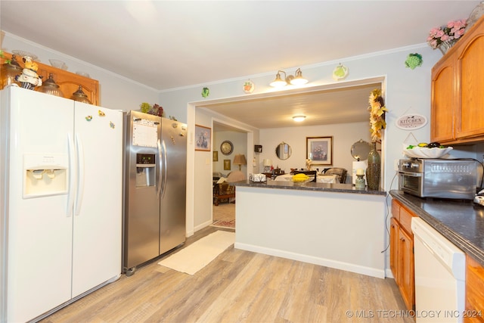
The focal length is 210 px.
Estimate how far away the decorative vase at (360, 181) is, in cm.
240.0
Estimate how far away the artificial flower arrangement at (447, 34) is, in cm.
177.1
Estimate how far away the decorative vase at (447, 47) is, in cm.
185.0
